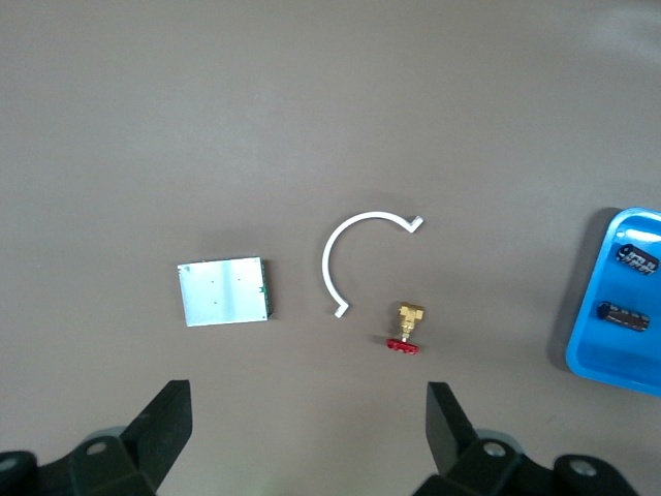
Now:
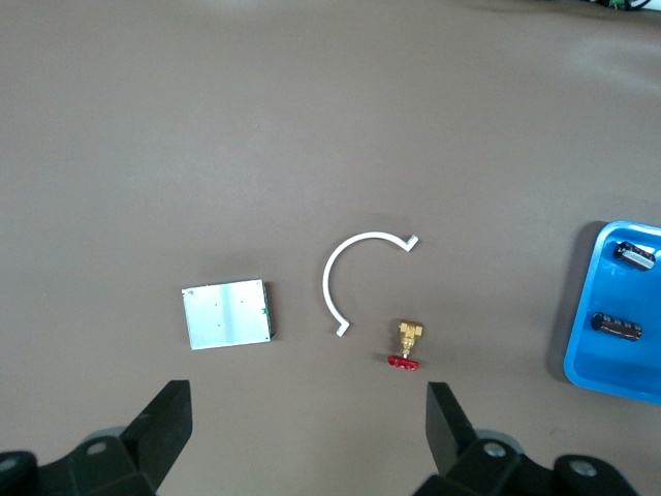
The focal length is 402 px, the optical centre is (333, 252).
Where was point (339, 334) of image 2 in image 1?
[337, 315]
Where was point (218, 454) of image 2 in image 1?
[213, 430]
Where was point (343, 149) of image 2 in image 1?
[348, 123]
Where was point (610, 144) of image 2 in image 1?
[631, 126]
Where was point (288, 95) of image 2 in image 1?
[292, 64]
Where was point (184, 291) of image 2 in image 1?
[180, 267]
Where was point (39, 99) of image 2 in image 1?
[29, 60]
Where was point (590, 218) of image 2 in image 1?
[603, 204]
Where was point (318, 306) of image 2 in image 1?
[317, 286]
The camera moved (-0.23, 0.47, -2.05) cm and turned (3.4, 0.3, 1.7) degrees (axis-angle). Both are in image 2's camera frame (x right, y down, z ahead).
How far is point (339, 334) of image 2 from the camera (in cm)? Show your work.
Same point in image 1: (337, 315)
Lens distortion: small
With the camera's turn undone = (337, 315) rotated by (-3.4, -0.3, -1.7) degrees = (337, 340)
Shift in y = 340 - 334 = 6 px, too small to triangulate
Estimated depth ≈ 64.1 cm
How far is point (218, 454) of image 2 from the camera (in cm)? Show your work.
Same point in image 1: (213, 430)
Lens distortion: small
With the camera's turn undone = (213, 430) rotated by (-3.4, -0.3, -1.7) degrees = (213, 463)
Shift in y = 463 - 454 = 9 px, too small to triangulate
Estimated depth ≈ 68.3 cm
